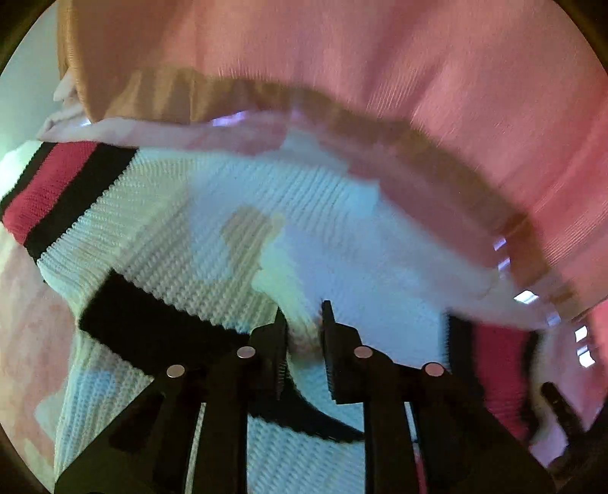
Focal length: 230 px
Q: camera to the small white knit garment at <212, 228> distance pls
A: 140 mm
